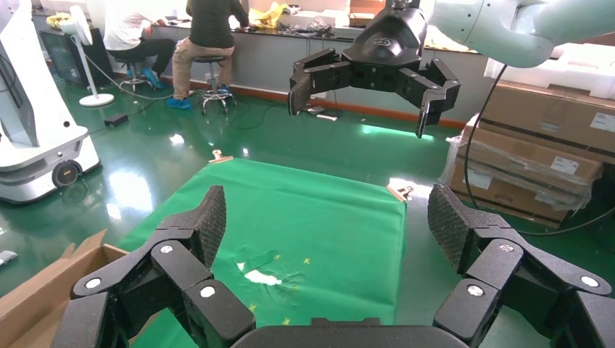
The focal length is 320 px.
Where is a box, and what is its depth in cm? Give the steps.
Position in the image: (558, 119)
Endpoints: (546, 146), (559, 90)
Apparent size = sqrt((559 - 546)^2 + (146 - 90)^2) = 57 px
Actual size: about 27.6 cm
Distance from the camera = focal length * actual size / apparent size = 320 * 27.6 / 57 = 154.9 cm
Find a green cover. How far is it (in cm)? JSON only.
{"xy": [317, 224], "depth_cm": 73.7}
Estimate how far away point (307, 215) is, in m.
0.762
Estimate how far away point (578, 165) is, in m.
1.544
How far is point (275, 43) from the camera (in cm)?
329.4
